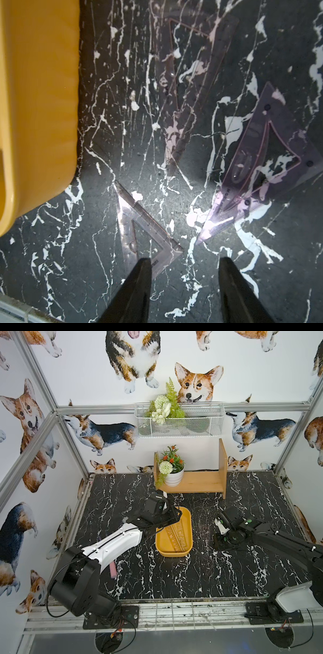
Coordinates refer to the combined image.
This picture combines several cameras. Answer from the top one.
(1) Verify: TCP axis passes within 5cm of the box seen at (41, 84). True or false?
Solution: False
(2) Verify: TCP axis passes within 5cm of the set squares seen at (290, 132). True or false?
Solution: False
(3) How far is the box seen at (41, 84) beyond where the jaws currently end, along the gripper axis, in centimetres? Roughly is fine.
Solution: 6cm
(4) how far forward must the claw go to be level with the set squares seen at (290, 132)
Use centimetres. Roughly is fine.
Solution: 6cm
